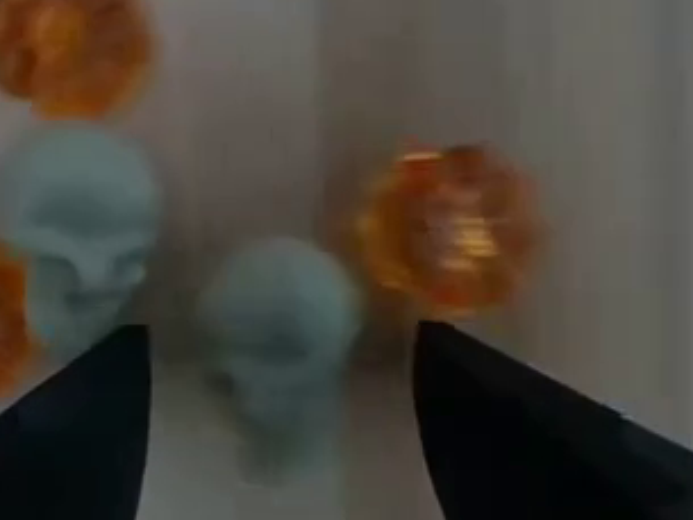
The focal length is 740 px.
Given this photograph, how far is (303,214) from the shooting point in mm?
112

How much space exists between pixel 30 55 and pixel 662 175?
0.309 feet

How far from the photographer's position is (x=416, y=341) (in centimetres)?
10.9

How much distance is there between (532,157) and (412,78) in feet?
0.070

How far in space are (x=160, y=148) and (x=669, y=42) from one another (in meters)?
0.075

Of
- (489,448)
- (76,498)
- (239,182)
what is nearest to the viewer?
(76,498)

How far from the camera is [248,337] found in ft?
0.340

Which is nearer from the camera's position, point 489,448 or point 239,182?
point 489,448

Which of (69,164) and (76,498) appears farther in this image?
(69,164)

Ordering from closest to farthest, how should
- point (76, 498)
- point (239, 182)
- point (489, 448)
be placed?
point (76, 498)
point (489, 448)
point (239, 182)

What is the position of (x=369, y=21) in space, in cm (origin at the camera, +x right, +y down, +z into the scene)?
(0.3, -3.5, 10.9)

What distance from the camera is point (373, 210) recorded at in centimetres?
11.1

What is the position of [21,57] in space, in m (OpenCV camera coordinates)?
(-0.047, -0.029, 0.100)

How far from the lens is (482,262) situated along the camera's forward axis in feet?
0.361

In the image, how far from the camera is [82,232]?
0.107 m

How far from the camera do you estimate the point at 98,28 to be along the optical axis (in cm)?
10.2

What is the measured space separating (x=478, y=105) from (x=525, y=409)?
0.161 ft

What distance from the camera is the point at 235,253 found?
0.111m

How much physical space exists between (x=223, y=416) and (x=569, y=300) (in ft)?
0.181

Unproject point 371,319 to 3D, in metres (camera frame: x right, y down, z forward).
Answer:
(0.003, 0.009, 0.116)

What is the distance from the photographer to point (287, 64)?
0.355 feet

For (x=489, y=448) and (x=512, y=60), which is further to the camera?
(x=512, y=60)

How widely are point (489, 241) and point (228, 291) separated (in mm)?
38
